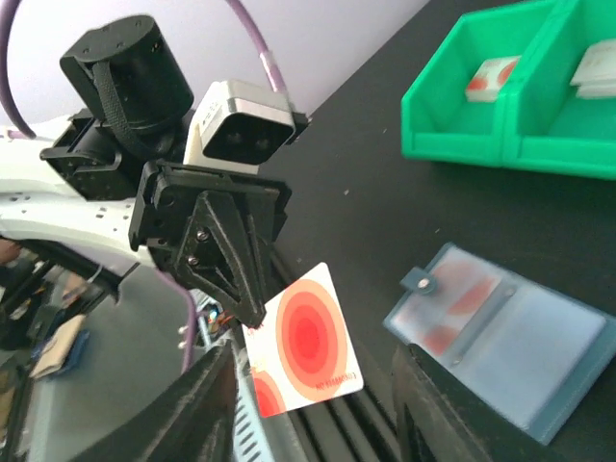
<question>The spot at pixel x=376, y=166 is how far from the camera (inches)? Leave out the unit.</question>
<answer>20.1</answer>
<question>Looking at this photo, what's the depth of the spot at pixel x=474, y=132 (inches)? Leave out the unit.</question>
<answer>17.2</answer>
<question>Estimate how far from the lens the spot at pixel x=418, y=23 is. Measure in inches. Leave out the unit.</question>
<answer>26.4</answer>
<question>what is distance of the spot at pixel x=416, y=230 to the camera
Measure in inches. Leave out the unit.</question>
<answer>16.1</answer>
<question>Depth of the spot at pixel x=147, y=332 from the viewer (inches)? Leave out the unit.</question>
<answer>23.7</answer>
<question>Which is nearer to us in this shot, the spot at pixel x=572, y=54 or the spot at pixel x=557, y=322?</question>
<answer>spot at pixel x=557, y=322</answer>
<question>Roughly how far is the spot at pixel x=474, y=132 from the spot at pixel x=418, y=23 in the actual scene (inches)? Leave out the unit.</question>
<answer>13.7</answer>
